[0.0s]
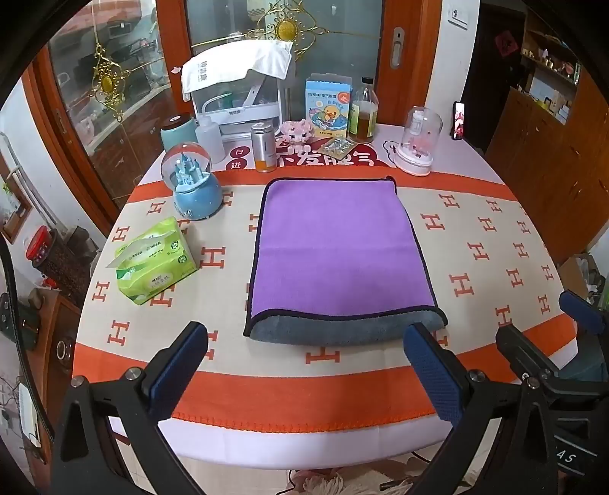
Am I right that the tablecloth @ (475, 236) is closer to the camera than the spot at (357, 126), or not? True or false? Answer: true
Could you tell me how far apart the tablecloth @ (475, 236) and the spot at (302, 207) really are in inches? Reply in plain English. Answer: The distance is about 15.1 inches.
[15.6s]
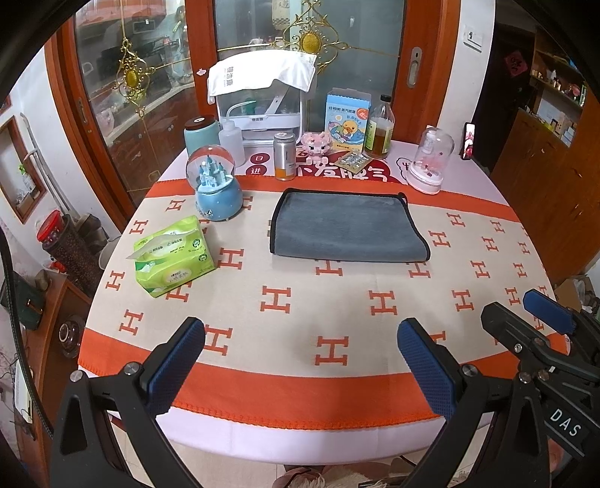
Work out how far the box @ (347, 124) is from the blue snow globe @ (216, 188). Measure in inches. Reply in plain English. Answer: approx 16.6 inches
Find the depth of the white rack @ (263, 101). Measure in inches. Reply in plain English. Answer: Roughly 21.3 inches from the viewpoint.
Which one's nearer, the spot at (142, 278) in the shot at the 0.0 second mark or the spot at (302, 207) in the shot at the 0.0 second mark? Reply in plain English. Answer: The spot at (142, 278) in the shot at the 0.0 second mark is closer.
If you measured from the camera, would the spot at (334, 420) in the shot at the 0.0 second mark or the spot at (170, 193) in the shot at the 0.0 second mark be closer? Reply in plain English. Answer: I'd say the spot at (334, 420) in the shot at the 0.0 second mark.
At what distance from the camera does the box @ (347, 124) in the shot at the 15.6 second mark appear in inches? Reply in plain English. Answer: I'd estimate 22.7 inches.
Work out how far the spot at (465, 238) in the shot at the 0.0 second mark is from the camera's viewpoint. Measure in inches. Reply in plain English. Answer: It's 16.1 inches away.
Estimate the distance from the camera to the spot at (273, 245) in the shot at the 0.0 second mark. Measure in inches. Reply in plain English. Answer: The camera is 15.4 inches from the spot at (273, 245) in the shot at the 0.0 second mark.
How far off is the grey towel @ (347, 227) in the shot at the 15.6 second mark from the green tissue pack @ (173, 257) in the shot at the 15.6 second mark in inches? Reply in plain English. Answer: Roughly 12.5 inches in a straight line.
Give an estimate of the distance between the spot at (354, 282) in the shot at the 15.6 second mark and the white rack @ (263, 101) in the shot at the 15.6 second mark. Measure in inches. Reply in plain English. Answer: Approximately 21.2 inches.
